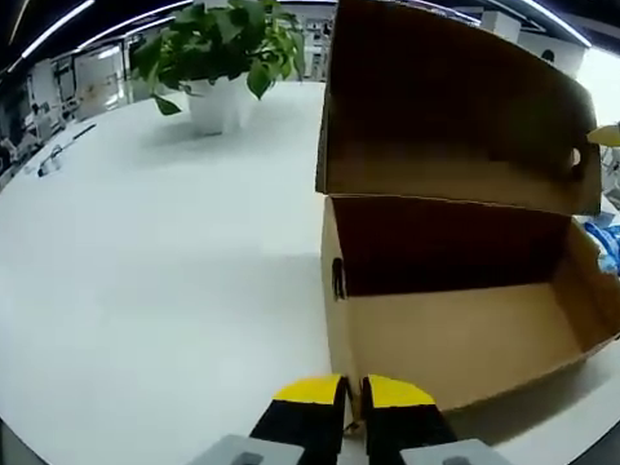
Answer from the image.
The range from the camera to the spot at pixel (540,403) is 5.5 inches.
Checking the spot at pixel (526,415) against the spot at pixel (264,150), the farther from the camera turns out to be the spot at pixel (264,150).
As for the spot at pixel (189,291) and the spot at pixel (310,226), the farther away is the spot at pixel (310,226).
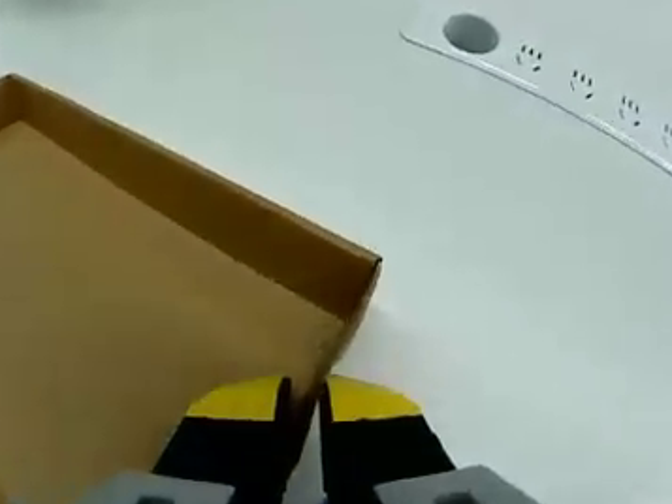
The range from the camera to the spot at pixel (104,337) is 6.0 inches.
Checking the spot at pixel (74,128) against the spot at pixel (528,10), the farther from the camera turns out to be the spot at pixel (528,10).
As for the spot at pixel (471,414) and the spot at pixel (471,8), the farther away is the spot at pixel (471,8).
